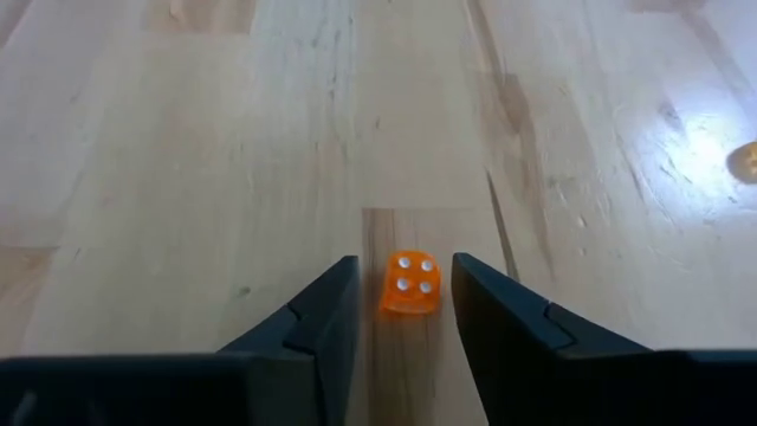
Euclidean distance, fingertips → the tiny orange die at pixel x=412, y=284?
0.4 centimetres
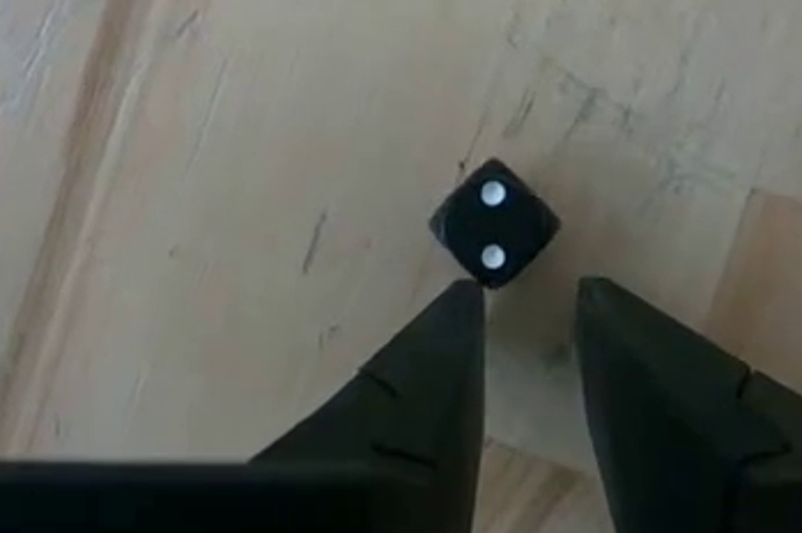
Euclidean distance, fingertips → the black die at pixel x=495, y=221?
1.6 centimetres
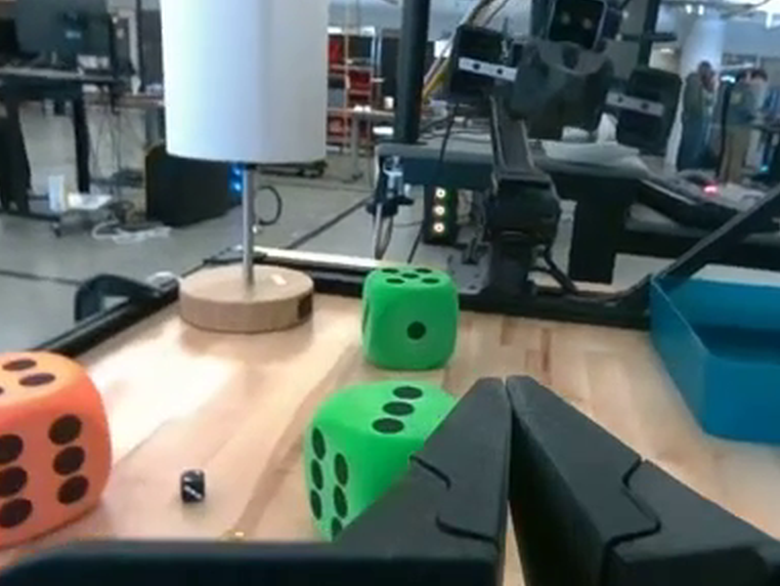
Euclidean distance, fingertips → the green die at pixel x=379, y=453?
23.4 centimetres
